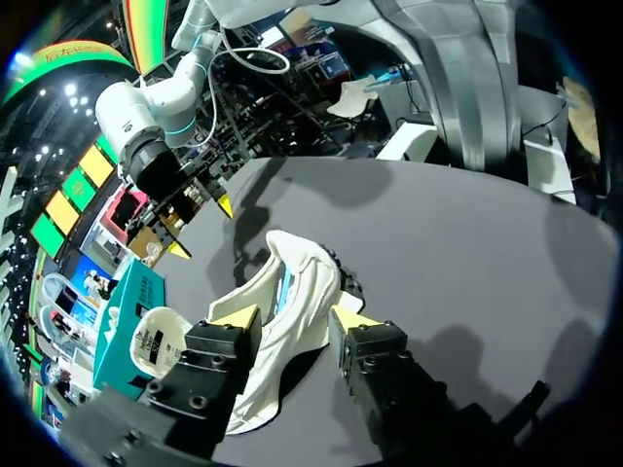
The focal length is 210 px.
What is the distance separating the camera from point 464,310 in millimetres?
149

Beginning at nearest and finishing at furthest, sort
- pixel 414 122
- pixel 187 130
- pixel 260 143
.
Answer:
pixel 187 130 < pixel 414 122 < pixel 260 143

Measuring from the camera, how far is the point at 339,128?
262.0 cm

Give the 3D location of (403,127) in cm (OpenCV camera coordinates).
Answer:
(47.6, -50.3, 81.5)

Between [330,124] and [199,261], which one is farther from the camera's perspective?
[330,124]

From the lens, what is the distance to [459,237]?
0.647ft

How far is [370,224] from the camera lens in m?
0.29

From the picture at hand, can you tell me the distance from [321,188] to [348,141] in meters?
2.08

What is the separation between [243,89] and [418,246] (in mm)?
2233

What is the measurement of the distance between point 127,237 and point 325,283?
3.25 m

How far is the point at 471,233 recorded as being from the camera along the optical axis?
19.0 centimetres

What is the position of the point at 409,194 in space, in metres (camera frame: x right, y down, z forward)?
(0.162, -0.060, 0.286)

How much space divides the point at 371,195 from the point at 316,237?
0.385 feet

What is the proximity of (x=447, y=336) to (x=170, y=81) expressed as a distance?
23.29 inches

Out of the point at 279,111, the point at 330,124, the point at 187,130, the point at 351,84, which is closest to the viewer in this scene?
the point at 187,130

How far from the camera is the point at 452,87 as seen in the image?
31.4 centimetres

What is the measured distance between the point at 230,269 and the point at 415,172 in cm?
40.7

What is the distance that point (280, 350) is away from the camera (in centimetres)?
16.0

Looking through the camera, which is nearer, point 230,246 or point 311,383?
point 311,383

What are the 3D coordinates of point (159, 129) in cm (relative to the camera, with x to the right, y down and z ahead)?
(-23.1, -16.4, 23.8)

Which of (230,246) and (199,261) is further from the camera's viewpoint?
(199,261)

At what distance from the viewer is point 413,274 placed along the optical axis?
20.9 cm

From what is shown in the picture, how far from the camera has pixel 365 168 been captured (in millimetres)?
387
